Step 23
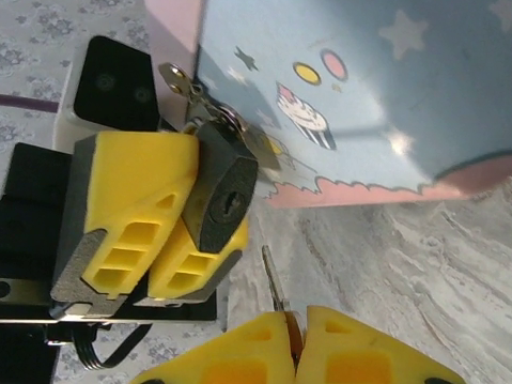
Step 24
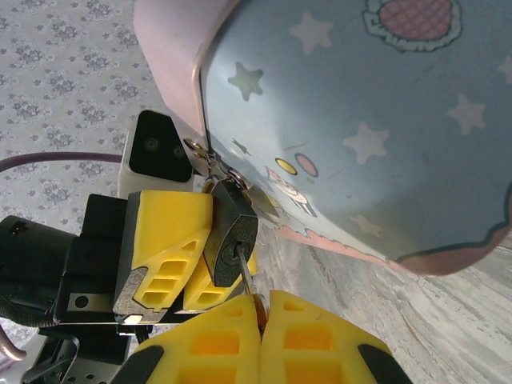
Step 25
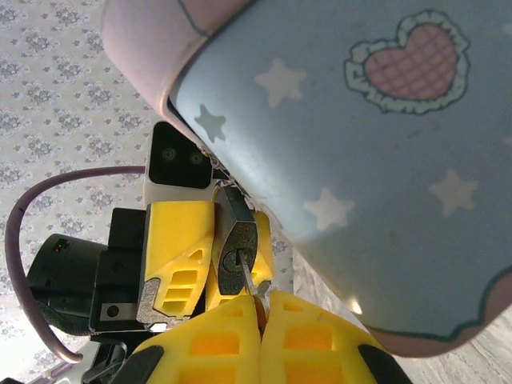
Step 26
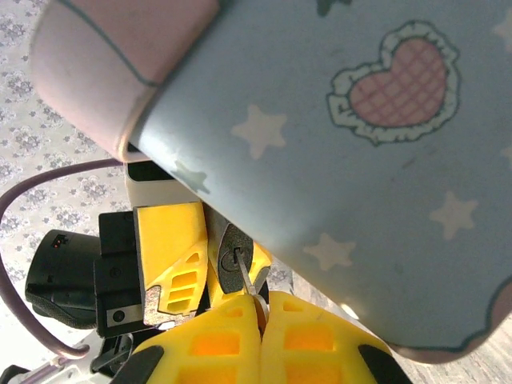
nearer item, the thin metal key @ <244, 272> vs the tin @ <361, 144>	The tin.
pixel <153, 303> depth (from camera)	0.13 m.
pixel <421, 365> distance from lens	0.21 m.
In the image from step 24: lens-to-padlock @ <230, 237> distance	0.11 m.
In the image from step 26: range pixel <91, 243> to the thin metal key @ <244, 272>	0.19 m.
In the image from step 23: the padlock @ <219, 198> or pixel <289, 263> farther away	Pixel <289, 263>.
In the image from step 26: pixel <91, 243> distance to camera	0.24 m.
